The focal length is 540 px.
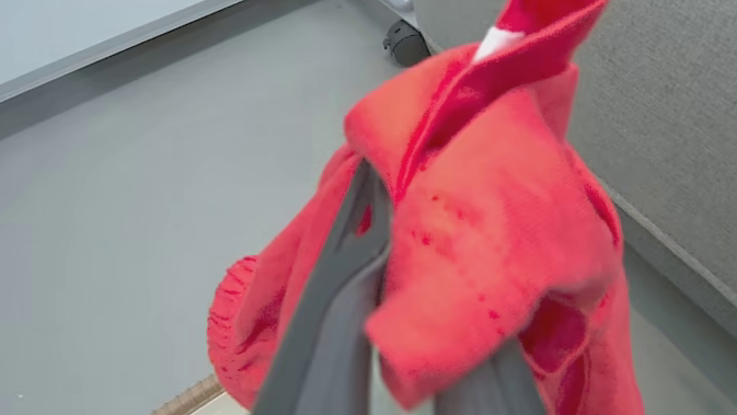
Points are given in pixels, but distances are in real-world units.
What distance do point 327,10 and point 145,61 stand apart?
0.840 ft

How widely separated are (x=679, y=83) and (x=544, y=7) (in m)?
0.250

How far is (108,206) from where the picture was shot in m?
0.574

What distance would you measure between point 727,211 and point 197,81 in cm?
58.2

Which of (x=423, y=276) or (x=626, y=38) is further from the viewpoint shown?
(x=626, y=38)

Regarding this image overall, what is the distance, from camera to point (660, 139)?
12.98 inches

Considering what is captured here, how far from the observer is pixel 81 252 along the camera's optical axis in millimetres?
547

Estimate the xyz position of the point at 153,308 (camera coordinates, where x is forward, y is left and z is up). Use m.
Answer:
(0.510, 0.196, -0.091)

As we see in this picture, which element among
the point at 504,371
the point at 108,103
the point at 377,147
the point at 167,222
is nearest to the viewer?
the point at 504,371

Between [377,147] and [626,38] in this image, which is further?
[626,38]

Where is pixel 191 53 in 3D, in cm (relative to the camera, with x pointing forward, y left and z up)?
(70.4, 23.7, 20.6)

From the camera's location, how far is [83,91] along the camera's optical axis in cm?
67.6

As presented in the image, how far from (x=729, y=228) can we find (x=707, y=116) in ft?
0.245

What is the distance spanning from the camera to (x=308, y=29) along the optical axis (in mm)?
715

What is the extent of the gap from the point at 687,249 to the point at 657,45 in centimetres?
14.9

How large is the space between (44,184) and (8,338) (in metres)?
0.175

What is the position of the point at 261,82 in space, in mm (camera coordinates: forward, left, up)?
(664, 134, 157)

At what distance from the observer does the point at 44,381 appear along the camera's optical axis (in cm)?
48.0

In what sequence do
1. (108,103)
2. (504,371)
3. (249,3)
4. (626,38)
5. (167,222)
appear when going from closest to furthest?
(504,371), (626,38), (167,222), (108,103), (249,3)

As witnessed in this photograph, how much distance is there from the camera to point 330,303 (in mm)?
72

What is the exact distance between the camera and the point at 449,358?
0.210 ft

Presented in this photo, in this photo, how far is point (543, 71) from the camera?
95 millimetres

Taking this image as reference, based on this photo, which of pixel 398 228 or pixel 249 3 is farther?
pixel 249 3
